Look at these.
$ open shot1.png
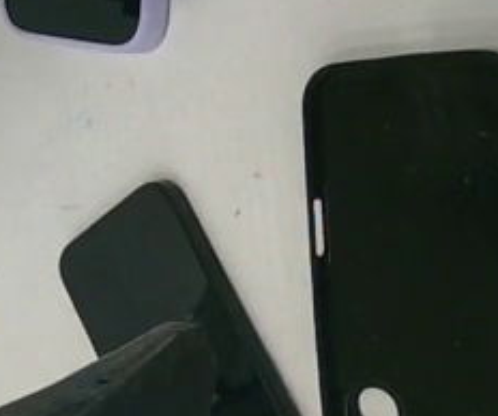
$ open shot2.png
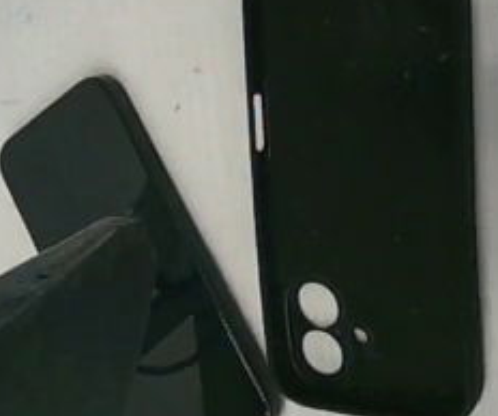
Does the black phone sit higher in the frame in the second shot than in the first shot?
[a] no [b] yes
[b] yes
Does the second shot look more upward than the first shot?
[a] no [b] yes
[a] no
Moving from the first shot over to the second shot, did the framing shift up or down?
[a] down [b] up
[a] down
